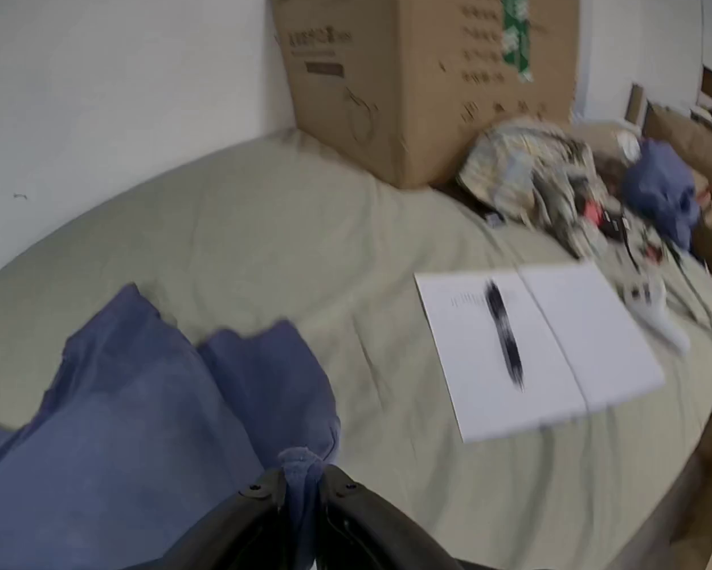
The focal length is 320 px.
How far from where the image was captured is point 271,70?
0.848m

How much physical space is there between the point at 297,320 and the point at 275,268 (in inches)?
4.19

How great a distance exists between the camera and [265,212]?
1.837ft

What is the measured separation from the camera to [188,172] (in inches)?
31.35

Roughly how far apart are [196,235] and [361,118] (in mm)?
397

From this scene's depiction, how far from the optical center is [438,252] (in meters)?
0.447

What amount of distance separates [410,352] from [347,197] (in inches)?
13.52

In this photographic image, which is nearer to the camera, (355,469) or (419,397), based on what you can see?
(355,469)

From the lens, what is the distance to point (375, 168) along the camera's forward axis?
0.645m

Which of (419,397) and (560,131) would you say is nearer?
(419,397)

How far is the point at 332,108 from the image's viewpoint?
70.4 cm

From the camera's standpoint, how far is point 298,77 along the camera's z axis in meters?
0.798

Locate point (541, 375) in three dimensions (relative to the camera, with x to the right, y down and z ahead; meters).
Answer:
(0.199, 0.087, 0.301)

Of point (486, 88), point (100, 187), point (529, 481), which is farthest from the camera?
point (100, 187)

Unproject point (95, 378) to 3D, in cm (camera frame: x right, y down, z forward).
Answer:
(-31.6, 10.6, 29.4)

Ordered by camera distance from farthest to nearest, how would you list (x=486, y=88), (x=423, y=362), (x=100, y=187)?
(x=100, y=187)
(x=486, y=88)
(x=423, y=362)

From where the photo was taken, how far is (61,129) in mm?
599

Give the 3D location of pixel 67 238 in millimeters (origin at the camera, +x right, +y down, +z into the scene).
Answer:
(-776, -161, 644)

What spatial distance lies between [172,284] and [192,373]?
19.9 centimetres

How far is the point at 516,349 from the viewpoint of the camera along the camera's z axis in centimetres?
32.4

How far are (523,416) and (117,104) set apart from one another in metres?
1.123

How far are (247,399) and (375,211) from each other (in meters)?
0.370

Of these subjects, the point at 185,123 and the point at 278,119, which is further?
the point at 278,119
